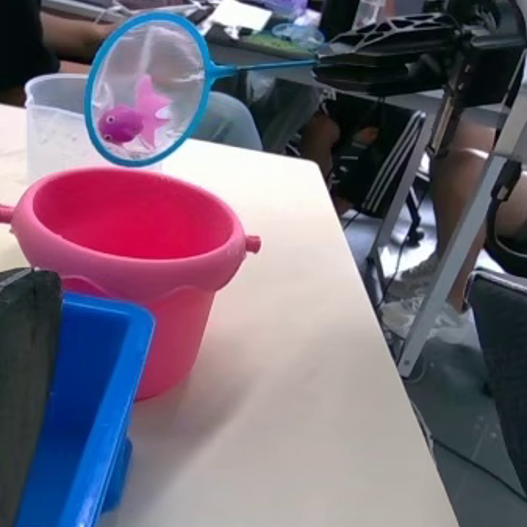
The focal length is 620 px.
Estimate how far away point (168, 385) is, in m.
0.32
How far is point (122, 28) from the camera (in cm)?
31.1
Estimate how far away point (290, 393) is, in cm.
34.8
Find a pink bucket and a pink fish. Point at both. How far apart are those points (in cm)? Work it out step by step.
Pink bucket: at (127, 235), depth: about 33.2 cm
Pink fish: at (124, 122), depth: about 33.4 cm
Difference across the image: about 6.1 cm
Depth difference = 33.4 - 33.2 = 0.2 cm
Straight-line distance = sqrt(difference across the image^2 + depth difference^2) = sqrt(6.1^2 + 0.2^2) = 6.1 cm
